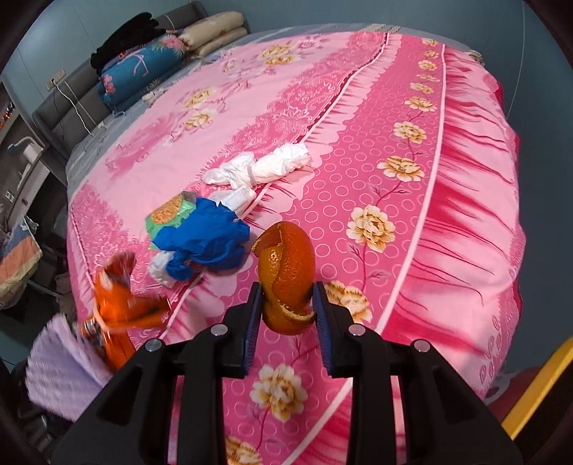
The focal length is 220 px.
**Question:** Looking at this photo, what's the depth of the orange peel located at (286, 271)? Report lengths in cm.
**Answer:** 11.5 cm

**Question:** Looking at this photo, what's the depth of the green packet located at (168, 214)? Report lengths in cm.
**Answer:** 23.0 cm

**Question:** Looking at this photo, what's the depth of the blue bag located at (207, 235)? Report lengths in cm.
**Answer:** 19.7 cm

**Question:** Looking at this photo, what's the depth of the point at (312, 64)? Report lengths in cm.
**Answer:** 43.9 cm

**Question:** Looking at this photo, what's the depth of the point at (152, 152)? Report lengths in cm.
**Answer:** 43.8 cm

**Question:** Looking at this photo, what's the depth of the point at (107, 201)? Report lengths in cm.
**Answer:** 39.0 cm

